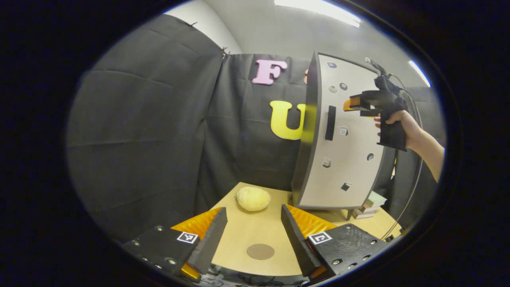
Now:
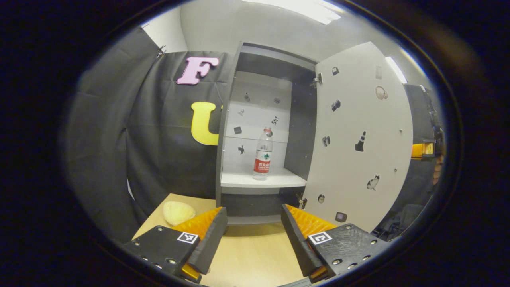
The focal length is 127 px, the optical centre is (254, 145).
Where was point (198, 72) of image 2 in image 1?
[271, 74]
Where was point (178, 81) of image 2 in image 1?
[254, 81]
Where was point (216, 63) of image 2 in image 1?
[285, 66]
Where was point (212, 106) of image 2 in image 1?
[289, 105]
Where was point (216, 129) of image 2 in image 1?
[294, 125]
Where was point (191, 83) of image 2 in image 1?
[266, 83]
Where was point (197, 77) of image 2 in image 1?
[271, 78]
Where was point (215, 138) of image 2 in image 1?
[293, 133]
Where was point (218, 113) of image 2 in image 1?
[294, 112]
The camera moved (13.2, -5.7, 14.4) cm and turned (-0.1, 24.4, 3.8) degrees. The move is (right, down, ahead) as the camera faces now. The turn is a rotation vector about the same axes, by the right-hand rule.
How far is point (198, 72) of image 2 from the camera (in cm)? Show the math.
Same point in image 1: (271, 74)
Lens distortion: too large to triangulate
Depth by eye ~ 77.5 cm
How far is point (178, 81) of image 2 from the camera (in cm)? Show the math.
Same point in image 1: (254, 81)
Lens distortion: too large to triangulate
Depth by eye ~ 72.7 cm
